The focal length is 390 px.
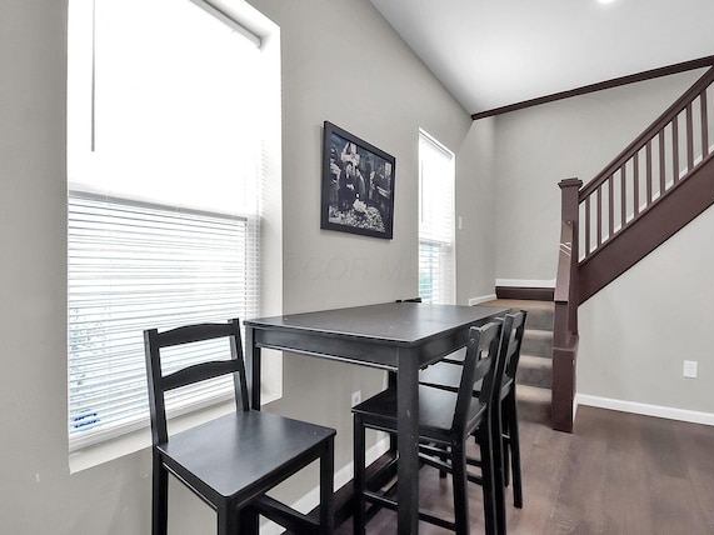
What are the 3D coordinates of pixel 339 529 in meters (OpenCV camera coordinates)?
(-0.08, 1.18, 1.78)

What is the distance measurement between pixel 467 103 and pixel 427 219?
4.16 feet

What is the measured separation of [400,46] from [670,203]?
7.83 ft

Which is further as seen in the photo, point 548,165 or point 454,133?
point 548,165

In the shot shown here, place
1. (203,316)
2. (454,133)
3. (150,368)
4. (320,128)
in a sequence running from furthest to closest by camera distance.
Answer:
(454,133)
(320,128)
(203,316)
(150,368)

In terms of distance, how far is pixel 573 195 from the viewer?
324 cm

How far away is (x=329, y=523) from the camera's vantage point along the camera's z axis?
119 centimetres

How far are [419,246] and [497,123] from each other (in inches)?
106

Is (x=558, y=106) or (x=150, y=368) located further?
(x=558, y=106)

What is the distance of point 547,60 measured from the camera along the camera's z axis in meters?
2.88

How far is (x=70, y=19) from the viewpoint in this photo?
3.92 ft

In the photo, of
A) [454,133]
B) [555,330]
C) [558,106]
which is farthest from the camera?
[558,106]

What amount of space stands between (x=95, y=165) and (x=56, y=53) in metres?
0.31

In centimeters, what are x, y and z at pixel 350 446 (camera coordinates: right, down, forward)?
(-3, 99, 217)

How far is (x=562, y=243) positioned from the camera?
3.14m

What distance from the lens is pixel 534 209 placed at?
4.61 metres

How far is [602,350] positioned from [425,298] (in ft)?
5.17

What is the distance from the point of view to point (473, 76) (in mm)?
3130

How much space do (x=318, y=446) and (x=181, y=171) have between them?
1.10m

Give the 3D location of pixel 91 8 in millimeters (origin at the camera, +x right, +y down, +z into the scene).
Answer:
(-833, -816, 1245)

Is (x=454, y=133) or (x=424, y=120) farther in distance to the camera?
(x=454, y=133)

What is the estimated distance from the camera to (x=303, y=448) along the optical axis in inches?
44.8

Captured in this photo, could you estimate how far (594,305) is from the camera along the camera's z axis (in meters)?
3.34
